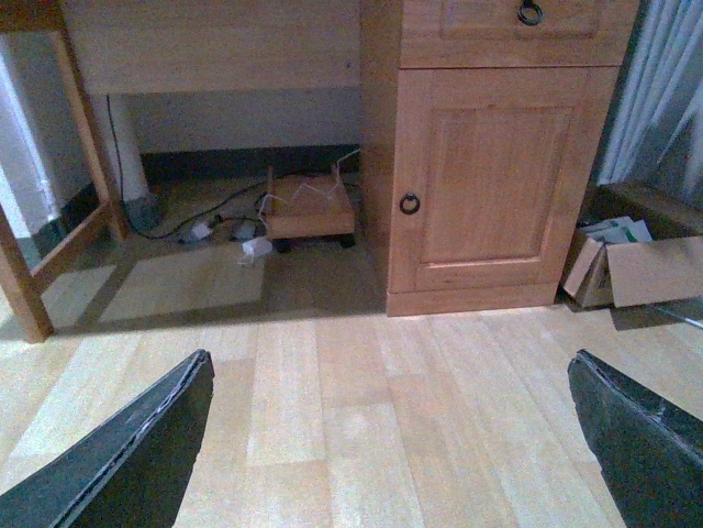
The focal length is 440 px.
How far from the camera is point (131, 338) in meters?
0.972

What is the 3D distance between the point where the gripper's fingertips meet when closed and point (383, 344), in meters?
0.844

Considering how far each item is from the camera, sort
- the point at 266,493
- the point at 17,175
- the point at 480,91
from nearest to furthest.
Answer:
the point at 266,493 < the point at 480,91 < the point at 17,175

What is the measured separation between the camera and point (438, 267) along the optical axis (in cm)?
93.5

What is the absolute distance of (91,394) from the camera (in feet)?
2.674

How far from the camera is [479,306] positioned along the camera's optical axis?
0.976 m

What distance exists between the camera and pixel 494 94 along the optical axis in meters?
0.804

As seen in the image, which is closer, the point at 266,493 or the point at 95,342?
the point at 266,493

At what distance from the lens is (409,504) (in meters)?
0.626

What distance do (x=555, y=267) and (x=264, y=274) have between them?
2.376ft

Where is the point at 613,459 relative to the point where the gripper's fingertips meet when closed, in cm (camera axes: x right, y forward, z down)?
(4.4, -1.5, 1.5)

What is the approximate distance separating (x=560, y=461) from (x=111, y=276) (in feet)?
3.860

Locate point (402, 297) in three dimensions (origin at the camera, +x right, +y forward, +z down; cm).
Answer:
(11.2, 96.7, 6.2)

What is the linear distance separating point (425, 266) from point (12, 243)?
84.4cm

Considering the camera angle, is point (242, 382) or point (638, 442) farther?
point (242, 382)

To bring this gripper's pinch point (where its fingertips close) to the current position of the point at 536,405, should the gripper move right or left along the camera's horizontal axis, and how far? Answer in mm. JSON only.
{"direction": "right", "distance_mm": 323}

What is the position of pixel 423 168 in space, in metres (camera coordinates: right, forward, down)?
(0.139, 0.852, -0.196)

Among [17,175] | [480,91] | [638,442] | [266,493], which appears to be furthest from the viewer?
[17,175]

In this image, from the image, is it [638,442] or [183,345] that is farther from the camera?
[183,345]

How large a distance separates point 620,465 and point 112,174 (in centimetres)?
148.2

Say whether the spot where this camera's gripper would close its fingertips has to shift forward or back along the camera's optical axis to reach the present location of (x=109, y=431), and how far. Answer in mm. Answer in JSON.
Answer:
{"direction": "back", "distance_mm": 28}

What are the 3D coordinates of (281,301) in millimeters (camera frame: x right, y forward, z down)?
(-172, 1078, 80)

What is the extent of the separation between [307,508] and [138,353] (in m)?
0.517

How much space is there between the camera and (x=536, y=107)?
2.692 ft

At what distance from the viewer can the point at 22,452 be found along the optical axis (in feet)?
2.300

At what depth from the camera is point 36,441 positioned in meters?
0.718

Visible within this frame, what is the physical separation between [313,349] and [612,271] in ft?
1.983
